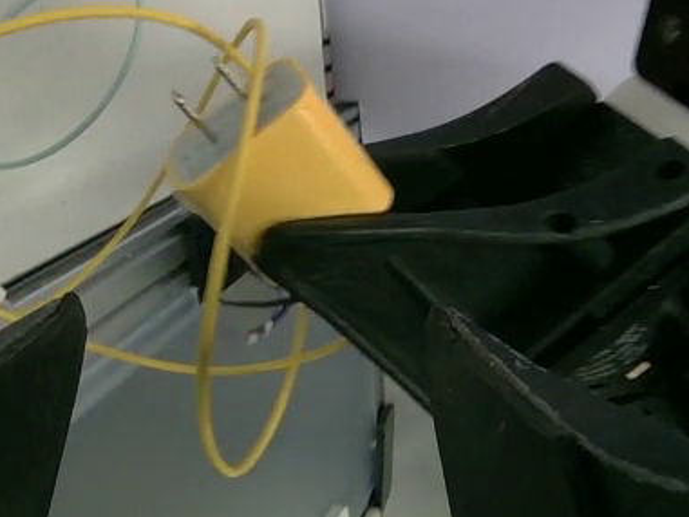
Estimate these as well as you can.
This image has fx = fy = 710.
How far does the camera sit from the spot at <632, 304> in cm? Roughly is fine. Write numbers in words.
Twenty centimetres.

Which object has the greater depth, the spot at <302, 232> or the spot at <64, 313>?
The spot at <302, 232>.

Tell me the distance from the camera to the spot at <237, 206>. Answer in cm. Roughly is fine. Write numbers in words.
Seventeen centimetres.

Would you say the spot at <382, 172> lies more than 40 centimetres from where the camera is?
No.

